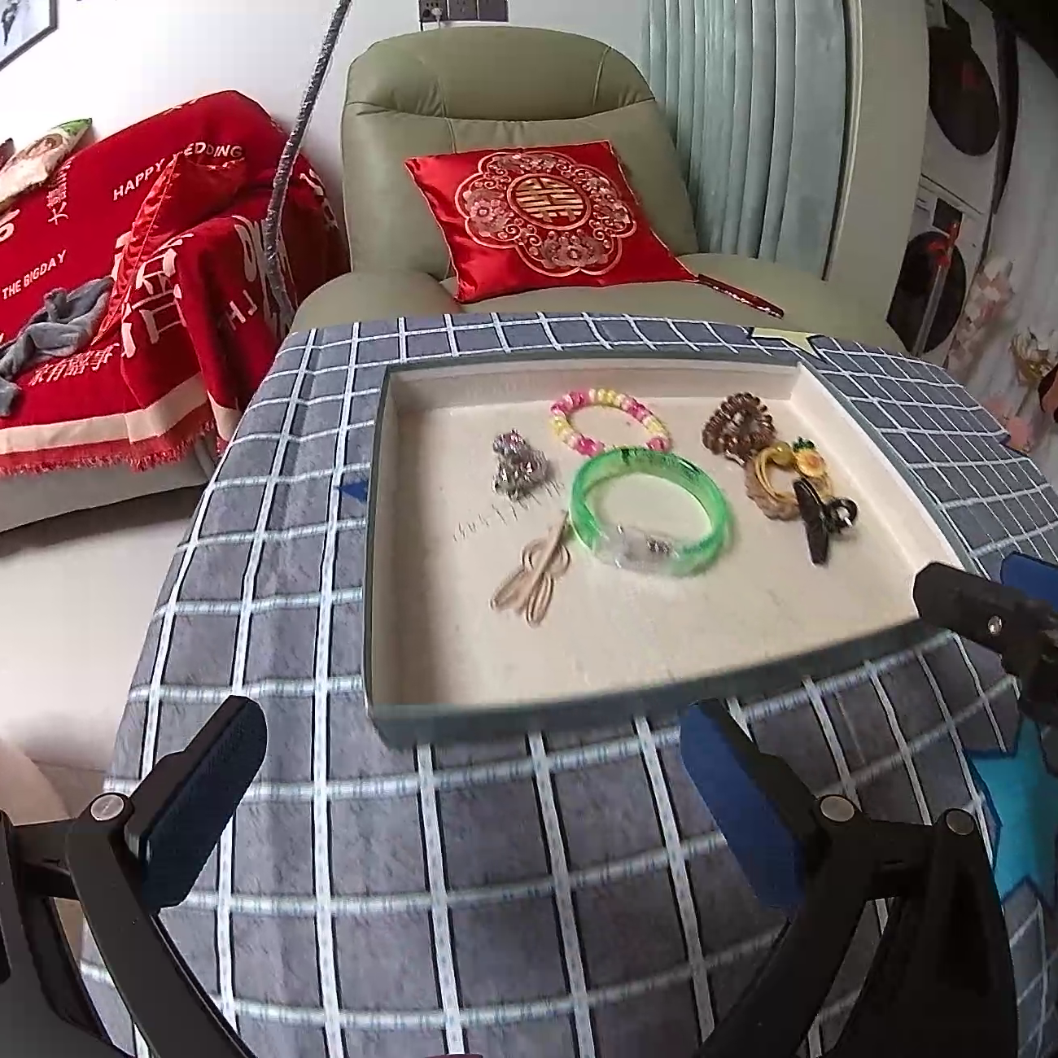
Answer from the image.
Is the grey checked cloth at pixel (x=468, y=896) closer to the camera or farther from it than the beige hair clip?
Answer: closer
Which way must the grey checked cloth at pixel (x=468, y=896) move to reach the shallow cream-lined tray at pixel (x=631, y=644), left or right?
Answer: right
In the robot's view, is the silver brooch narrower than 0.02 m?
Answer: no
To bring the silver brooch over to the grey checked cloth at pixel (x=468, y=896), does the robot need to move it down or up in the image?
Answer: down
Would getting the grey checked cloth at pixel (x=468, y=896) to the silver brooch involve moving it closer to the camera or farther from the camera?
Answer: farther
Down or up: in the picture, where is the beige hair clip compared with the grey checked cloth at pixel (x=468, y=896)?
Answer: up
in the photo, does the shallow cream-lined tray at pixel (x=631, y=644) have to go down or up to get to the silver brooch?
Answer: up
